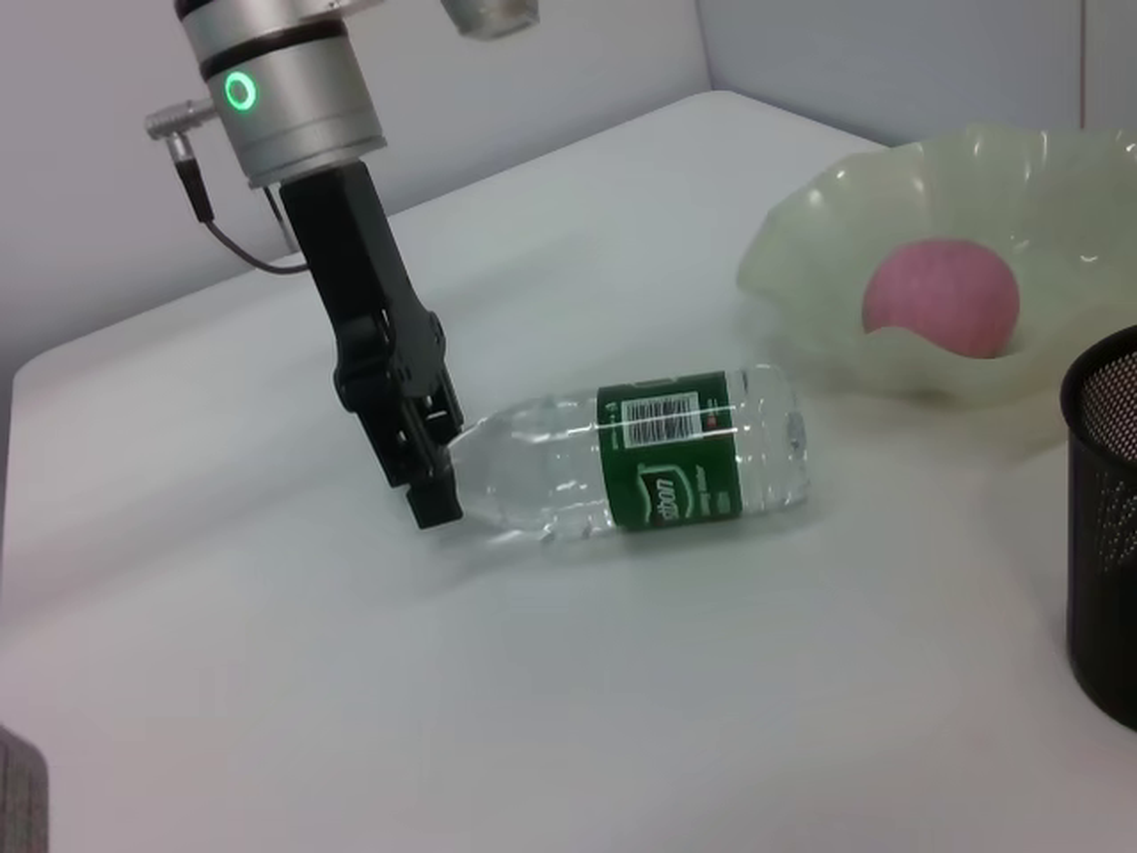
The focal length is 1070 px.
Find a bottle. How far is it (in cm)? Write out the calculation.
Location: (693, 448)
Edges: (457, 482), (804, 434)
Size in the image = √((804 - 457)² + (482 - 434)²) = 350 px
True size ≈ 14.6 cm
Distance = focal length · true size / size in the image = 1070 · 14.6 / 350 = 44.6 cm
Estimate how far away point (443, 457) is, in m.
0.454
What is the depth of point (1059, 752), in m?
0.334
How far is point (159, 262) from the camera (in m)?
0.841
